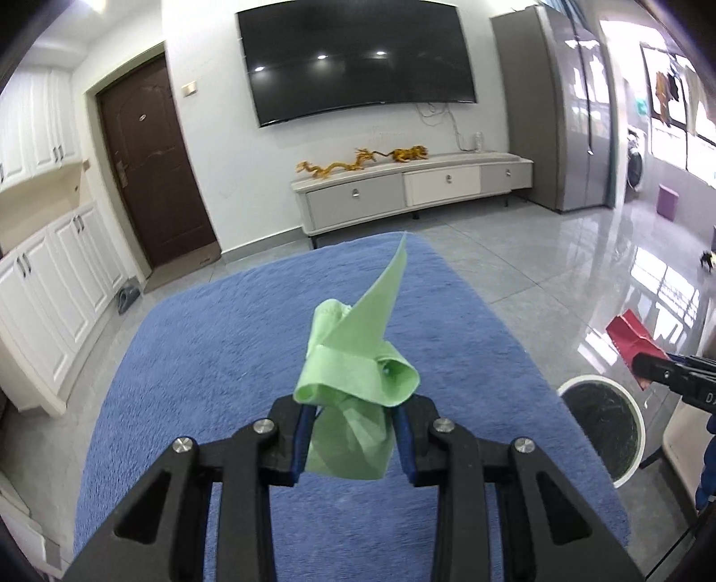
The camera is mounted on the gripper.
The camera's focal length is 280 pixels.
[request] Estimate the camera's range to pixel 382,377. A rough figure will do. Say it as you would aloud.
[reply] nine centimetres
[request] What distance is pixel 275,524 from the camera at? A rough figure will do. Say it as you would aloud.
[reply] sixteen centimetres
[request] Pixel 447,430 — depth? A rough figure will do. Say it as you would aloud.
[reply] seven centimetres
